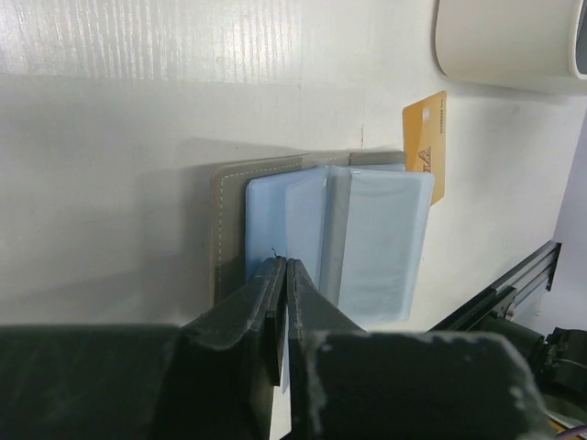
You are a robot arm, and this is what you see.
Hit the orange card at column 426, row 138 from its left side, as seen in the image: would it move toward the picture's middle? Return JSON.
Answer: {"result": "no"}
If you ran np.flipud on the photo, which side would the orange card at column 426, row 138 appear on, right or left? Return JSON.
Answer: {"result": "right"}
